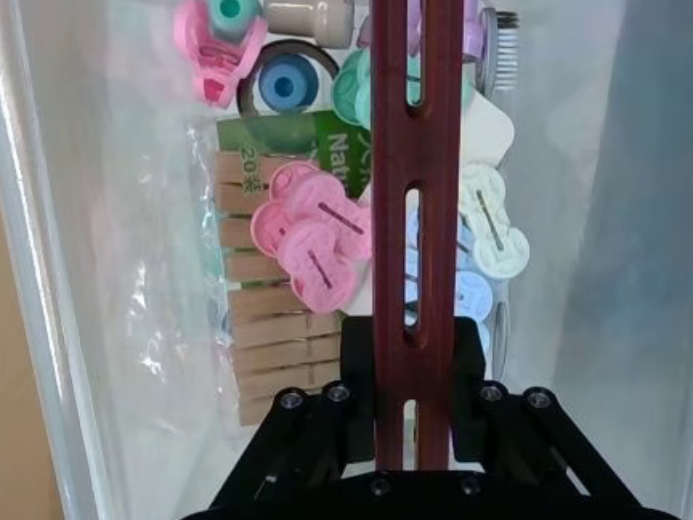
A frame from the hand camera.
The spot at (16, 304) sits 43.0 centimetres from the camera.
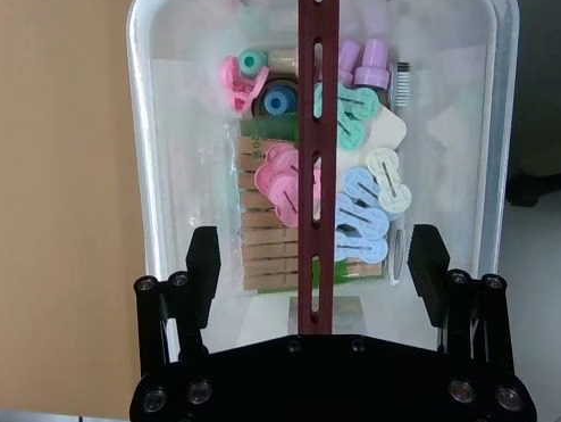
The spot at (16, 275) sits 48.4 centimetres from the camera.
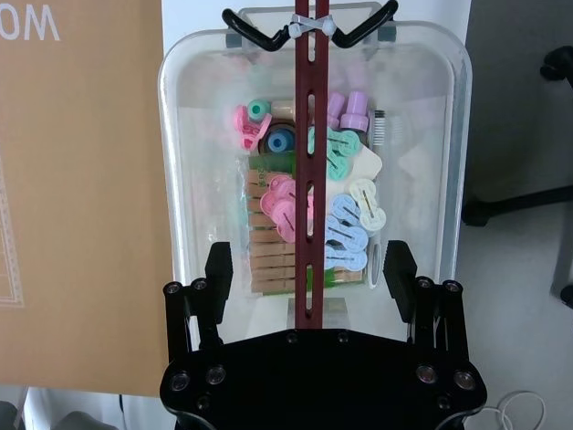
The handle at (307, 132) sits 20.5 centimetres from the camera.
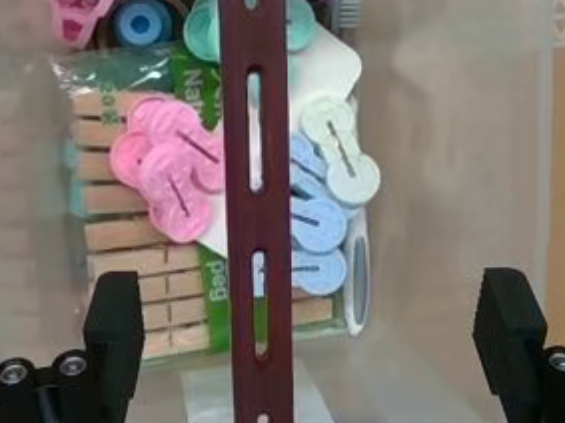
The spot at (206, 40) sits 33.5 centimetres from the camera.
